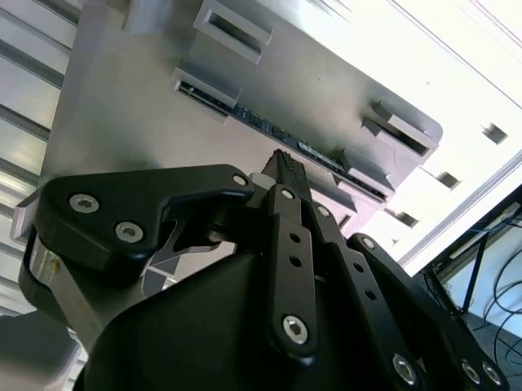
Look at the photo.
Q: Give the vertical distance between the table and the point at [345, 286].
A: 133 millimeters.
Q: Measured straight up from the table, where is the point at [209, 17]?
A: 24 millimeters.
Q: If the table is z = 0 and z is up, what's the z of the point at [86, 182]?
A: 123 millimeters.
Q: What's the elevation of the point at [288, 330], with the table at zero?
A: 154 millimeters.
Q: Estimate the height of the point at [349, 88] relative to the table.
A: 0 millimeters.
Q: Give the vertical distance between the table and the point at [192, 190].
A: 109 millimeters.
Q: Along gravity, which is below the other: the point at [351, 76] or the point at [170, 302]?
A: The point at [351, 76].
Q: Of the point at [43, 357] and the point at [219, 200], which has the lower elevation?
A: The point at [219, 200].
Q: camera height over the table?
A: 196 millimeters.
